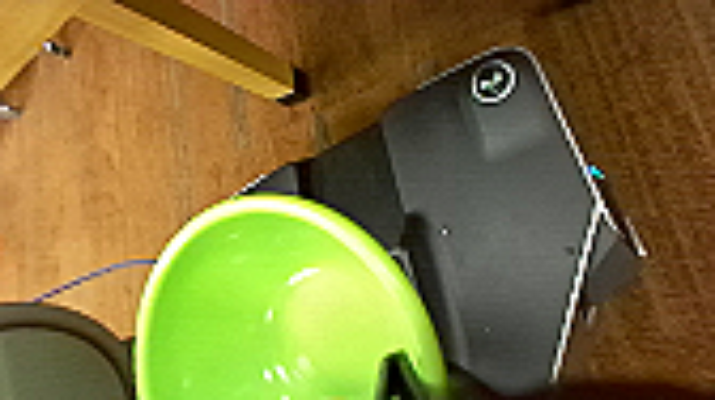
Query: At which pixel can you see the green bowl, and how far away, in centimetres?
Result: 283,304, 16 centimetres
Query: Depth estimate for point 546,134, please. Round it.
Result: 44 centimetres
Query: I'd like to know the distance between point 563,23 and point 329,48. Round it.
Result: 54 centimetres
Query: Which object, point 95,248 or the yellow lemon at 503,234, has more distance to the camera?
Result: not in frame
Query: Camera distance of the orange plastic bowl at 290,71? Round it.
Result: not visible
